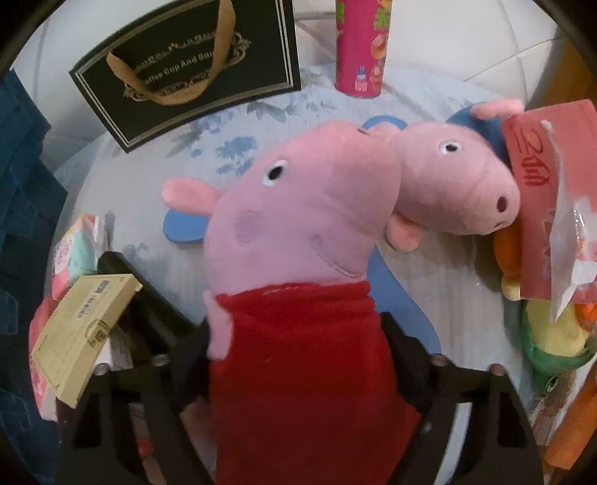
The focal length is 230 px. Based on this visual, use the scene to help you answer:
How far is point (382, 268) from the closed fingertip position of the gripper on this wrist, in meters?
0.07

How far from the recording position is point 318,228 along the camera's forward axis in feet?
0.27

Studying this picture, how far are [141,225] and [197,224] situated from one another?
0.270 ft

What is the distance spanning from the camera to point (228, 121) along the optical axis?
24.5 cm

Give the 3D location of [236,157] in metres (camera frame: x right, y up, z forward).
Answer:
(-0.063, 0.097, 0.217)

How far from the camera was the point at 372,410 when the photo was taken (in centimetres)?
6.5

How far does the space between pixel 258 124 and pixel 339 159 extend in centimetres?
20.6

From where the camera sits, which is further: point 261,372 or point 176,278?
point 176,278

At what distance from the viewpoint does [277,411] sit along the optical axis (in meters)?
0.06

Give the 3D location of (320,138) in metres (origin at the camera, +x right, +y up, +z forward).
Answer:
(0.009, 0.045, 0.082)

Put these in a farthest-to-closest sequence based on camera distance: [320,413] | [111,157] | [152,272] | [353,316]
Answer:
[111,157] > [152,272] > [353,316] > [320,413]

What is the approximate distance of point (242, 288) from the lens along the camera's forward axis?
85 mm

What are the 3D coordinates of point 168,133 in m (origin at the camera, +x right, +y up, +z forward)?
(-0.183, 0.168, 0.255)

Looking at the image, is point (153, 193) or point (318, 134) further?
point (153, 193)

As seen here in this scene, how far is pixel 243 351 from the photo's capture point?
0.08m

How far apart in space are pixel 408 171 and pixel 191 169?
0.690 ft

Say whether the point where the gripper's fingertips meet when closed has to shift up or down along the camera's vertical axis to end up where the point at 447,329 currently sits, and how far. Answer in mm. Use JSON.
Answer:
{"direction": "down", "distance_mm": 23}

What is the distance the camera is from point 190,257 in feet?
0.59

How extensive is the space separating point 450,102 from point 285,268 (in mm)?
382

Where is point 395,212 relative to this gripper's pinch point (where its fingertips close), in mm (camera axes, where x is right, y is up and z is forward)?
(76, 66, 35)

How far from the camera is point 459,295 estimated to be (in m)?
0.15

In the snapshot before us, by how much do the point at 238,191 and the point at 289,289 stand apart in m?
0.05

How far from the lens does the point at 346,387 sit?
0.07 meters

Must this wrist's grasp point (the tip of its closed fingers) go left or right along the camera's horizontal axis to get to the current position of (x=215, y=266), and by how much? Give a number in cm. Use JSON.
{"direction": "left", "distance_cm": 3.4}

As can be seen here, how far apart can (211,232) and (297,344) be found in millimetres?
58

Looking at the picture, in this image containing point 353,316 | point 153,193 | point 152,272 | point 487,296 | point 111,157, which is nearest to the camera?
point 353,316

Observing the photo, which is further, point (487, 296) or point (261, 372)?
point (487, 296)
